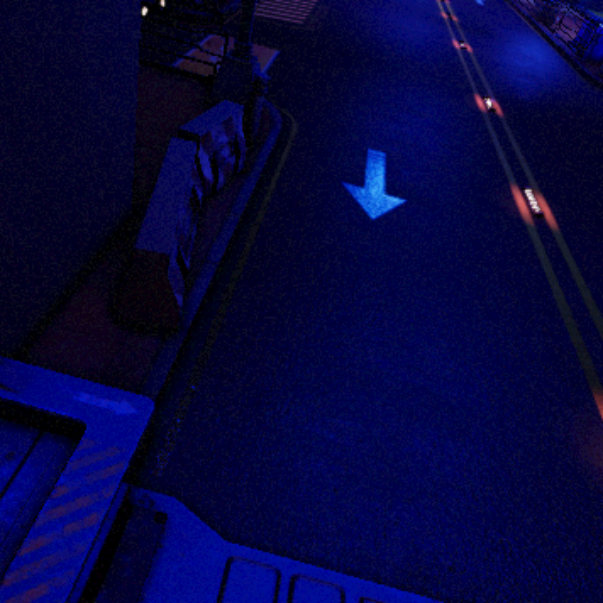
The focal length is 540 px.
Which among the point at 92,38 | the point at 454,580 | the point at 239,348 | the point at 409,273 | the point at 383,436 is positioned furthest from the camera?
the point at 409,273

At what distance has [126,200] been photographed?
6357mm

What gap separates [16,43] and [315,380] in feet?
12.1

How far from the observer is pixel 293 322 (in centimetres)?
611

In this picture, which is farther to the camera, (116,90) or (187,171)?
(187,171)

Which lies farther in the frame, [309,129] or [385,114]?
[385,114]

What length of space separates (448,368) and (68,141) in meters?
4.44

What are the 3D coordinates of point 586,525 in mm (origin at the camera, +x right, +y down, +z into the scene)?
(2529, 2025, 4850)

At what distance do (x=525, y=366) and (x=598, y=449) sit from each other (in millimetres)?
1218

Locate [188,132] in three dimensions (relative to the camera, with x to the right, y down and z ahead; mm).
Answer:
(-1411, -2025, 6829)

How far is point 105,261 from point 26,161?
2003mm

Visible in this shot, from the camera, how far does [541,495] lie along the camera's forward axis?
5.00 m

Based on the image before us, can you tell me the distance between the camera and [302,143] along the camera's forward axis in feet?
34.3

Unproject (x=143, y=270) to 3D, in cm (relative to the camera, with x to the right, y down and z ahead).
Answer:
(-141, -26, 473)

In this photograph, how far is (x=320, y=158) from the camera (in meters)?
10.1

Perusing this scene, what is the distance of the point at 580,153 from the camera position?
47.1ft

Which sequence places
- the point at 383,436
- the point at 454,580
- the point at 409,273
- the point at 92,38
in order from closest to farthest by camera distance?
the point at 454,580
the point at 92,38
the point at 383,436
the point at 409,273

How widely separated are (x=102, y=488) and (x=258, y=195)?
5705 mm

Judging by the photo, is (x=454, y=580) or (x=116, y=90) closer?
(x=454, y=580)

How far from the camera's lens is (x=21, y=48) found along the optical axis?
353 cm

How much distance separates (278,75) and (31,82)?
1055 cm

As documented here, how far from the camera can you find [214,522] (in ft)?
12.8

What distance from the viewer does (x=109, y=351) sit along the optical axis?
477cm
